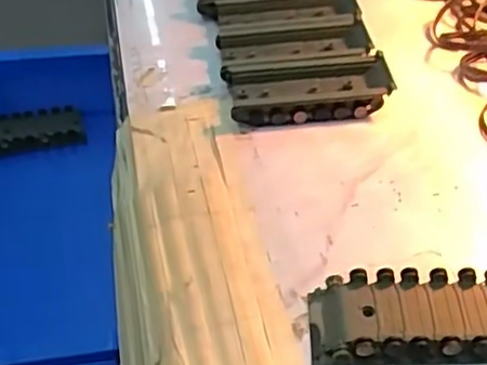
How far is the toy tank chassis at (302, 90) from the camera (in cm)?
42.0
